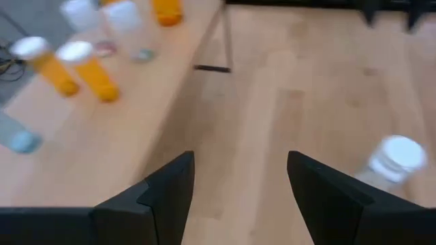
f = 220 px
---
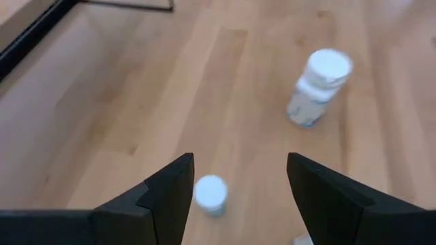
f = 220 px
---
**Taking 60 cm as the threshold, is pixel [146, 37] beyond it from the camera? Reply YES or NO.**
NO

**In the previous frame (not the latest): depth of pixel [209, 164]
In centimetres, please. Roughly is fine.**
Approximately 34 cm.

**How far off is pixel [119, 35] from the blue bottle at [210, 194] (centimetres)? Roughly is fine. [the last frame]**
It comes to 33 cm.

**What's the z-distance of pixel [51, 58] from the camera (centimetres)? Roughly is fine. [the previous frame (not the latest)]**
It's roughly 21 cm from the lens.

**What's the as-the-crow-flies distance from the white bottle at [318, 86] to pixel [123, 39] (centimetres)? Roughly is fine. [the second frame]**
Looks like 32 cm.

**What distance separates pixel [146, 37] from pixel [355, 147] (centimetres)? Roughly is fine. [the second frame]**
Somewhere around 35 cm.

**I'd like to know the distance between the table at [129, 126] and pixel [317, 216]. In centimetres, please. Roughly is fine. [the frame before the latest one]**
About 18 cm, straight-line.

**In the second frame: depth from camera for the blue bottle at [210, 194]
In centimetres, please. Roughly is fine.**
It's roughly 17 cm from the lens.

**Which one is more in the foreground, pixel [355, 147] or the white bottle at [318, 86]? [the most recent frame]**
It looks like the white bottle at [318, 86] is nearer.

